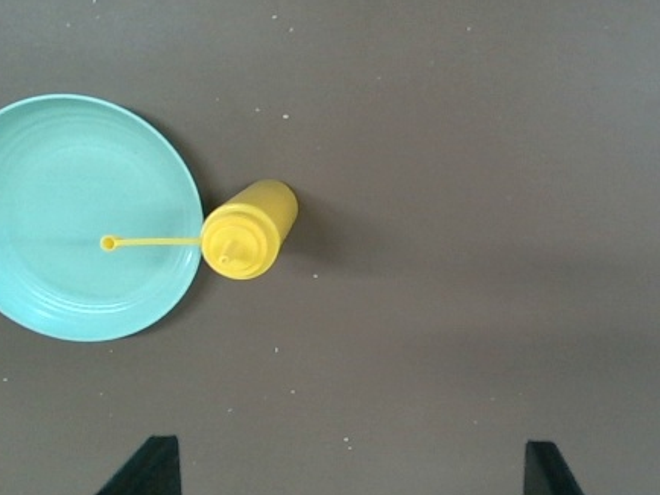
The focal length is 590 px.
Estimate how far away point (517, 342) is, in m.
0.53
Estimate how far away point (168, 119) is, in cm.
47.2
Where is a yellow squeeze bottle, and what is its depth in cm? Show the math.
Location: (245, 230)
Endpoints: (215, 210), (280, 243)
Size in the image = sqrt((280 - 215)^2 + (243 - 210)^2) = 73 px
Actual size ≈ 4.3 cm
Distance = focal length * actual size / size in the image = 590 * 4.3 / 73 = 34.8 cm
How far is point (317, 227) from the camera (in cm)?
49.7
